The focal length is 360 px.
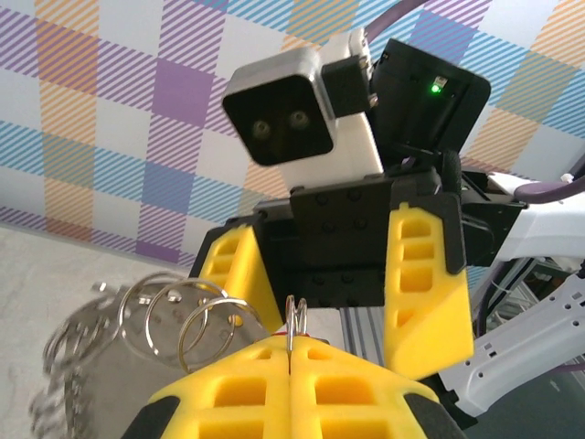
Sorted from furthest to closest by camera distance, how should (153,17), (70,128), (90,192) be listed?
(90,192) > (70,128) > (153,17)

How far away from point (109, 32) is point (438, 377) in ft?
2.133

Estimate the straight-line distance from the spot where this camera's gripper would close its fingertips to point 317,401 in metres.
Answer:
0.026

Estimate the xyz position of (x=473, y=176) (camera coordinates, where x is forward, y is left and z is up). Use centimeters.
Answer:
(28.5, -14.9, 3.6)

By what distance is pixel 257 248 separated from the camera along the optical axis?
174 millimetres

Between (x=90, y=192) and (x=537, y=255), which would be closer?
(x=537, y=255)

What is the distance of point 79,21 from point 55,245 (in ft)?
1.189

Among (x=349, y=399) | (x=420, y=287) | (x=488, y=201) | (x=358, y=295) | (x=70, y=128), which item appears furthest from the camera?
(x=70, y=128)

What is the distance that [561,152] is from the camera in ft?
2.002

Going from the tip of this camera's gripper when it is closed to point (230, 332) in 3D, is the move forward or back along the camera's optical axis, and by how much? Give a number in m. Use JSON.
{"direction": "forward", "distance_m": 0.038}

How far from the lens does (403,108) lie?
21.1 cm

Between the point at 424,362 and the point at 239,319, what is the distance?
6.6 centimetres

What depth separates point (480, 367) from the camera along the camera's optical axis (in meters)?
0.398

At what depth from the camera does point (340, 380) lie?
71 millimetres

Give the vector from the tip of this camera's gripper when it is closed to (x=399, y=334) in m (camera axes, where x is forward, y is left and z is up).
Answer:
(0.014, -0.033, 0.001)

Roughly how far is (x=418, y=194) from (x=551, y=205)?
183mm

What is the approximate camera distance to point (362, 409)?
5.9cm

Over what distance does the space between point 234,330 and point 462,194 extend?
19.6 centimetres

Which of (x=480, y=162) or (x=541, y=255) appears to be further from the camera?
(x=480, y=162)

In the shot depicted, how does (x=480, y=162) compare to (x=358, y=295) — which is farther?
(x=480, y=162)

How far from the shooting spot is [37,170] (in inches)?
25.26

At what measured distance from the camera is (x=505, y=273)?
2.363ft

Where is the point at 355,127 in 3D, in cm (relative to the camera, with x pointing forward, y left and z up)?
(15.9, -3.0, 4.1)

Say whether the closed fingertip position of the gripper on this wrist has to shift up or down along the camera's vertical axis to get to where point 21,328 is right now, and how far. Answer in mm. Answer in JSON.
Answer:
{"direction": "down", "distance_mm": 111}

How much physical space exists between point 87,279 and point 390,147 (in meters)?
0.548

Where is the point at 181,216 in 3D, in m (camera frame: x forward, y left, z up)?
(0.686, 0.202, 0.008)

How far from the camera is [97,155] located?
62.6cm
